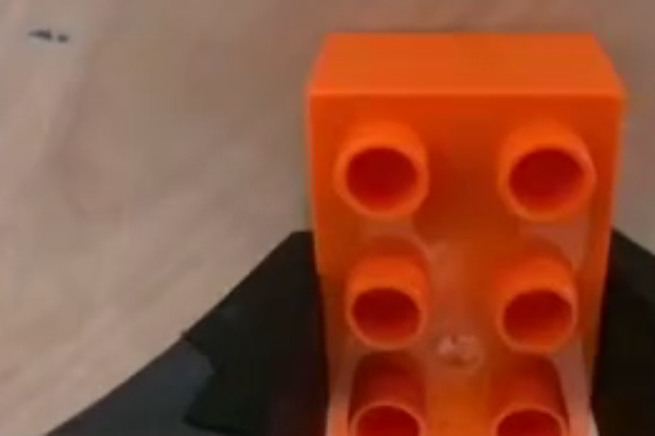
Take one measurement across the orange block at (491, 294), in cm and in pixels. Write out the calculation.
Physical span ≈ 3.0 cm
Endpoints: (324, 290), (601, 297)
Apparent span = √((601 - 324)² + (297 - 290)²) = 277 px
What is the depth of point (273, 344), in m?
0.07
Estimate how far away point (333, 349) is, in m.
0.09
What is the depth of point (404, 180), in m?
0.08
